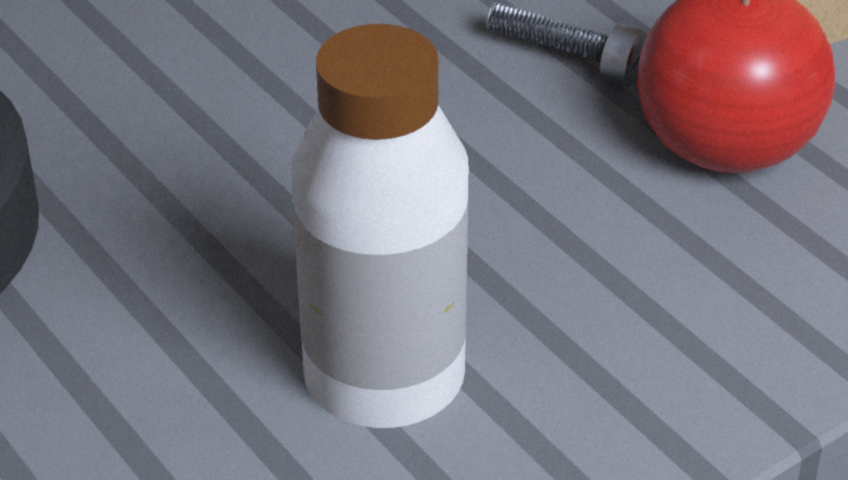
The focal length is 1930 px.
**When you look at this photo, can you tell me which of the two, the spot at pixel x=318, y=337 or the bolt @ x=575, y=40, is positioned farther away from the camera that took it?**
bolt @ x=575, y=40

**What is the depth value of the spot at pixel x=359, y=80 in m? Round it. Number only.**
0.46

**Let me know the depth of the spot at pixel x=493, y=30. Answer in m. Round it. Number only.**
0.65

